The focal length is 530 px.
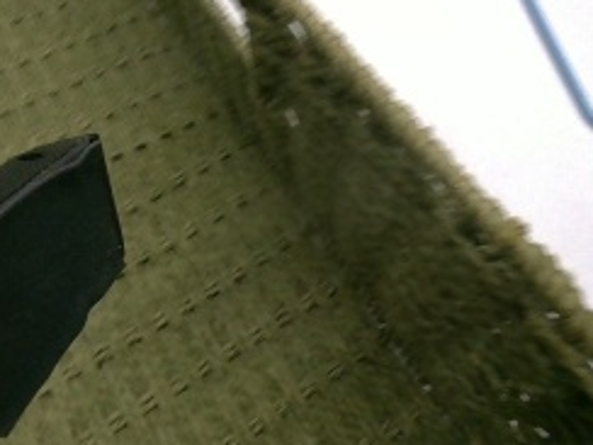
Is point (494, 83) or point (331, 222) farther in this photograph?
point (494, 83)

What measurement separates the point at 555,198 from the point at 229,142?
0.157m

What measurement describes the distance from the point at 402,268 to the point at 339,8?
192 mm

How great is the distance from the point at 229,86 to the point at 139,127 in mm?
46

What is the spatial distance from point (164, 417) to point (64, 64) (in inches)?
6.78

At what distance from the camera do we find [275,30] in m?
0.147

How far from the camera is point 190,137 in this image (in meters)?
0.245

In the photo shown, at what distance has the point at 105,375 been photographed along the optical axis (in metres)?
0.198

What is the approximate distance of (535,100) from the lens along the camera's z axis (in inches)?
10.64

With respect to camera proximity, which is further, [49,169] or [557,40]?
[557,40]

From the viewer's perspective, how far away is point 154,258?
0.219 meters

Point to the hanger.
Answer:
(577,83)

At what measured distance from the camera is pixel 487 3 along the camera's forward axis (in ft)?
0.996

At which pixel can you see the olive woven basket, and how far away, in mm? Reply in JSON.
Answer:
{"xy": [200, 278], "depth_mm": 216}

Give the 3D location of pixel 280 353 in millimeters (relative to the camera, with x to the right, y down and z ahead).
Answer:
(-5, 50, 203)

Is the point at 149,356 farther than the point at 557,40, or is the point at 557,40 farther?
the point at 557,40

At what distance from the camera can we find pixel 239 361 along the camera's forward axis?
0.201 metres

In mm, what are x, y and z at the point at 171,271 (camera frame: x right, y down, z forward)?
(-49, 19, 217)

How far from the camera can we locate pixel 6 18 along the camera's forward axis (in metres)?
0.273
